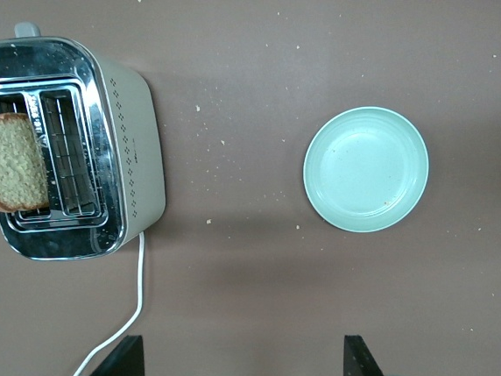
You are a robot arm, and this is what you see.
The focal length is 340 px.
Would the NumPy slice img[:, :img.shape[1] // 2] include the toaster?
Yes.
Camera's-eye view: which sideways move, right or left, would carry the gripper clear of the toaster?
Right.
